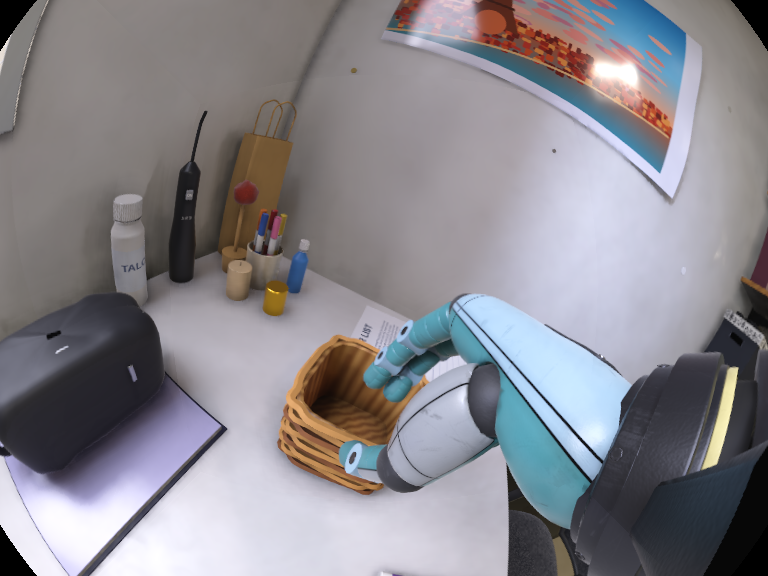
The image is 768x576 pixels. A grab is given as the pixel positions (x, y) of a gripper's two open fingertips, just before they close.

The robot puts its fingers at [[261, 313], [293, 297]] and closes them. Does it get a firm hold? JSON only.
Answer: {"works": true}

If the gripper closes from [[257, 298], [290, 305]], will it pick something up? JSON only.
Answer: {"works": true}

